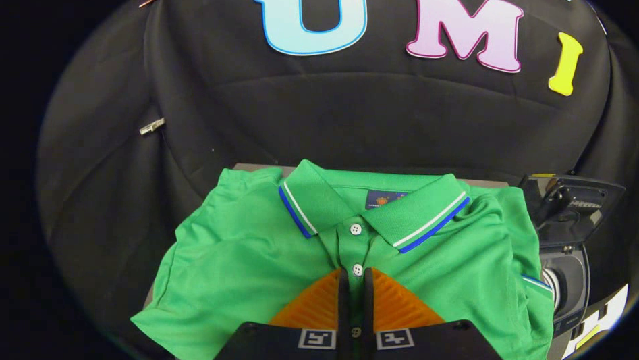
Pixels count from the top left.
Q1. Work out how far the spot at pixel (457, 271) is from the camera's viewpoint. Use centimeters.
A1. roughly 12.5 centimeters

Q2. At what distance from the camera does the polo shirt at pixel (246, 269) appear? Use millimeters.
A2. roughly 166 millimeters

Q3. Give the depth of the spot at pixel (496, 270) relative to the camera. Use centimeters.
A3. roughly 11.3 centimeters

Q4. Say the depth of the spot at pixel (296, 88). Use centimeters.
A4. roughly 60.4 centimeters

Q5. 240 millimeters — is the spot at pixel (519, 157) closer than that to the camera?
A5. no

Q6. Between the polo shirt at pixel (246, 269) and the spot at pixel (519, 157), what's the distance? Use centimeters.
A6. roughly 91.1 centimeters

